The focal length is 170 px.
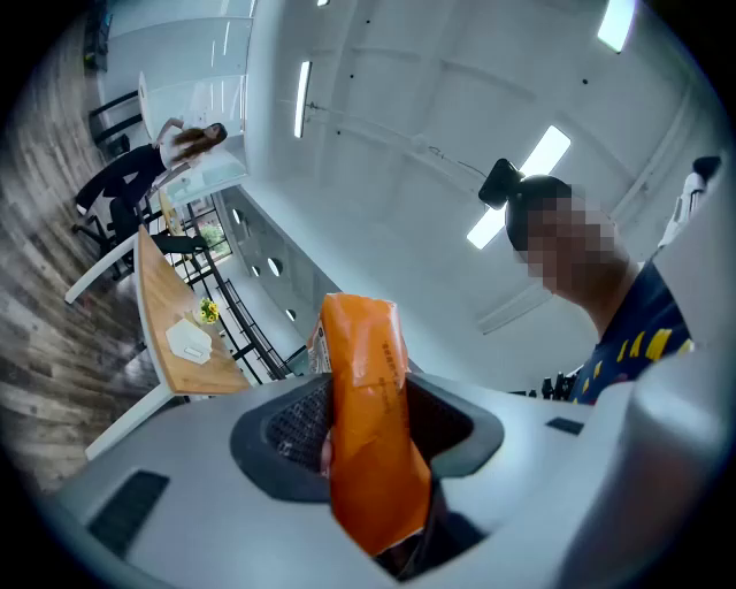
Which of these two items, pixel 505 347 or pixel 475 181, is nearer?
pixel 475 181

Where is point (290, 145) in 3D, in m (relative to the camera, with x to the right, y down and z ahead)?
(-1.641, -3.106, 2.865)

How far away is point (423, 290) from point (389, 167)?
6.737 ft

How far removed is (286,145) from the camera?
283.6 centimetres

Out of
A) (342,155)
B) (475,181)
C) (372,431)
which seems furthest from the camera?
(342,155)

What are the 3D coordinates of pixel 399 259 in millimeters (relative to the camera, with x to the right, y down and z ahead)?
(526, -528, 2803)

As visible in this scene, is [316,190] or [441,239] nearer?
[441,239]

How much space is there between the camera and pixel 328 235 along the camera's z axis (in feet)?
8.47

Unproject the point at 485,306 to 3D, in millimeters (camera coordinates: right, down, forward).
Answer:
(1852, 239, 2413)

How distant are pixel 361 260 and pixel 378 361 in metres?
2.53

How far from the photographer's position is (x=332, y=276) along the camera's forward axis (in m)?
2.23

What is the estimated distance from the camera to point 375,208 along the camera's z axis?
9.672 feet

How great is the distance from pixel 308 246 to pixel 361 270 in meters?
0.82

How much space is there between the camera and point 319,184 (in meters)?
3.20

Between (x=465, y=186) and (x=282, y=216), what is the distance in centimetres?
267.2

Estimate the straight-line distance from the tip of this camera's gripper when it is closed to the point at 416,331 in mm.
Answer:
2391

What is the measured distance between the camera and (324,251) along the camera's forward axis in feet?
7.86

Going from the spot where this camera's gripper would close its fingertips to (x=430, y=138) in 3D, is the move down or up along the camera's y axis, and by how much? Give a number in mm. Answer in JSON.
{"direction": "up", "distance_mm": 2141}

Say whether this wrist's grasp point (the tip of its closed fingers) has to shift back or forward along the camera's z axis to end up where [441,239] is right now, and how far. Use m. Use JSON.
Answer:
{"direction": "forward", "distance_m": 2.344}

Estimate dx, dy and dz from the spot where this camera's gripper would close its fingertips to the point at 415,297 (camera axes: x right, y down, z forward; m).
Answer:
(0.722, 0.038, 2.472)

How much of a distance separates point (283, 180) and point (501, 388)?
5660mm

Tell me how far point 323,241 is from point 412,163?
1754 millimetres

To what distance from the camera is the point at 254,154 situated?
8.631 ft

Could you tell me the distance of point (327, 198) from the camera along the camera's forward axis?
3027 mm

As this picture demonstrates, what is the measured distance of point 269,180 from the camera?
2.80 metres

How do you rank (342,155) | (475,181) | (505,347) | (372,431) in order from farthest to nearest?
(342,155)
(505,347)
(475,181)
(372,431)

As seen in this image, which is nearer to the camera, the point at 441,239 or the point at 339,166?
the point at 441,239
